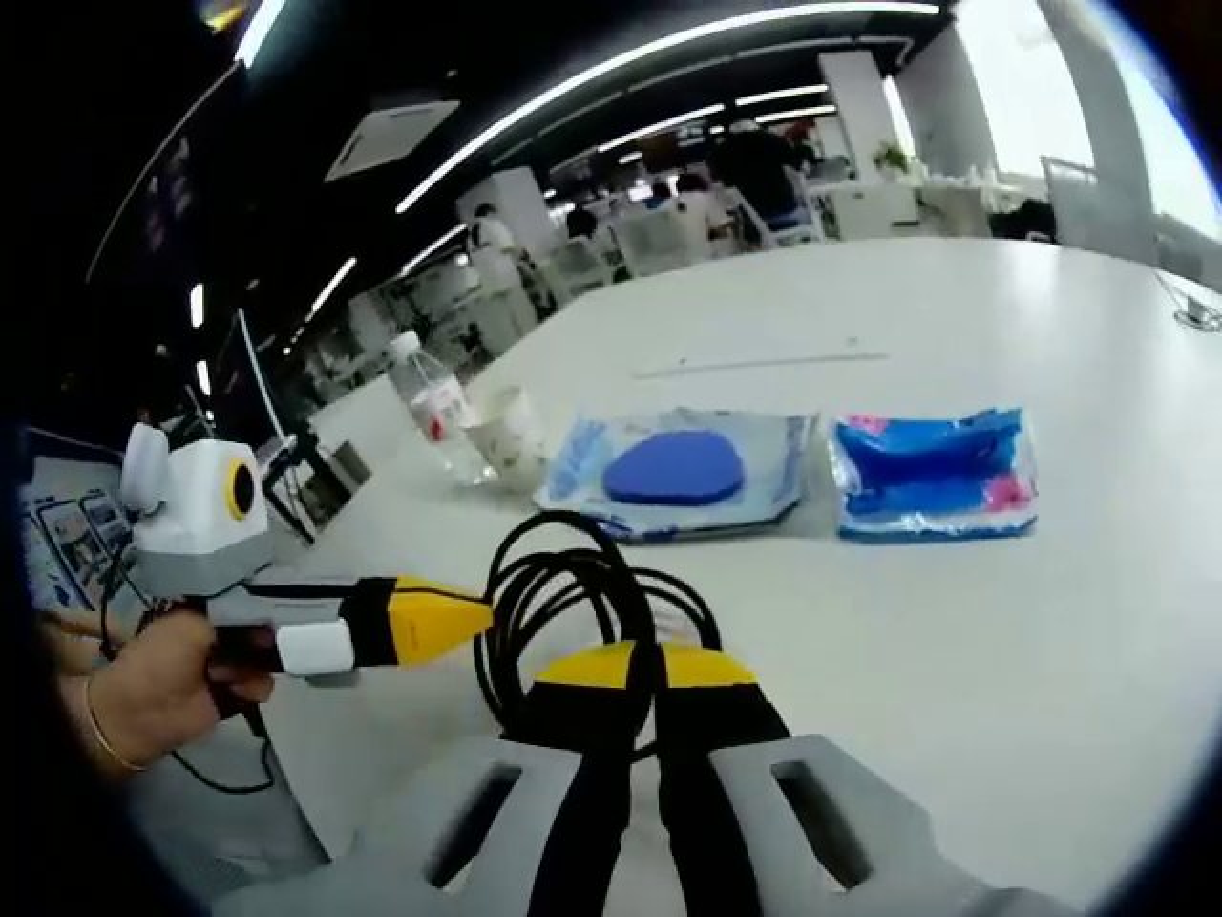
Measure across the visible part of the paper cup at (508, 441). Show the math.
Actual size ~ 5.8 cm
Edges: (482, 455), (540, 426)
Apparent size = sqrt((540 - 482)**2 + (455 - 426)**2) = 65 px
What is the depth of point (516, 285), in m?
3.197
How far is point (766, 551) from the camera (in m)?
0.222
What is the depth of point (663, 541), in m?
0.258
